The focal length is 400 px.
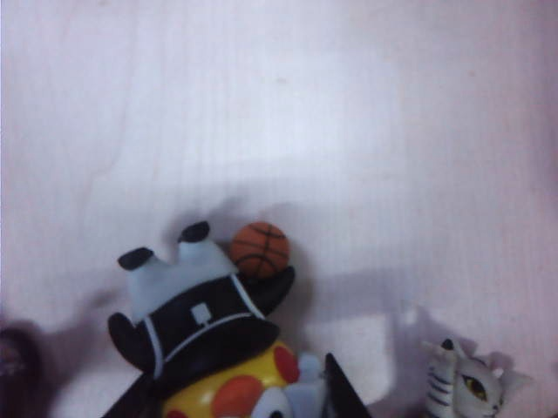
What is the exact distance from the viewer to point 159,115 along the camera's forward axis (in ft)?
0.36

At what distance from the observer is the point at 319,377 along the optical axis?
0.09 meters

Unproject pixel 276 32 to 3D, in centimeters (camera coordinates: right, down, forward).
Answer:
(-0.2, -5.0, 11.3)

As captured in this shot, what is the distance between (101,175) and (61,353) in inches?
1.92

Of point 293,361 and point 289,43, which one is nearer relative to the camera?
point 293,361

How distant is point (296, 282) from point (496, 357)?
0.06m

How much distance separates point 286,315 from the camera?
112 millimetres

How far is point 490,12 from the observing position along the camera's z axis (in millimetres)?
119

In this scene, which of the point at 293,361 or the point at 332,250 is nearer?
the point at 293,361

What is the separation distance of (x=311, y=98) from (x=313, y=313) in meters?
0.06

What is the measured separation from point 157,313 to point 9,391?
0.04 m

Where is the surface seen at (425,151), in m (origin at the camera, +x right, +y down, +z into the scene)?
(0.041, -0.016, 0.117)

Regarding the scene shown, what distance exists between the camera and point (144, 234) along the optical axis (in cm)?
10.9

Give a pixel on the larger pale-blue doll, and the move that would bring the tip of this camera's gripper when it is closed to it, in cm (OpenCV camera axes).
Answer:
[205, 322], offset (-0.7, -1.3, -1.3)

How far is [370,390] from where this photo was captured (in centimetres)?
11.4

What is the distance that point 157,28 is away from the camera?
0.11 meters

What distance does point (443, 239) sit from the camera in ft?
0.38
